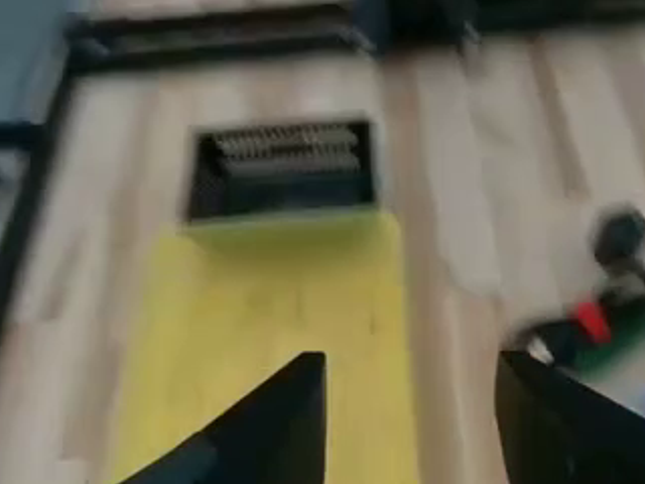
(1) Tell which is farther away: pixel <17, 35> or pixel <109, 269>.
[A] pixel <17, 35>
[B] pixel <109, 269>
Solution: A
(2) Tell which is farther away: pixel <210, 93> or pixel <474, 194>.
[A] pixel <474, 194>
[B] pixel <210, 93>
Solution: B
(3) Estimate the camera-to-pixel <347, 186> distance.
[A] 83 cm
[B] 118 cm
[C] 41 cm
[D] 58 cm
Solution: D
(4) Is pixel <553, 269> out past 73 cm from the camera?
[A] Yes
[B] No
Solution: B
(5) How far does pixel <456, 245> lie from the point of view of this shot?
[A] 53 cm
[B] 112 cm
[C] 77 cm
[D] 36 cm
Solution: A
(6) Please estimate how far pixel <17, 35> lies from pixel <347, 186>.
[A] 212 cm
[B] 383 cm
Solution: A
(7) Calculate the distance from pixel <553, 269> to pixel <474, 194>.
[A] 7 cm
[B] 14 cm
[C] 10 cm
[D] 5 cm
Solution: C
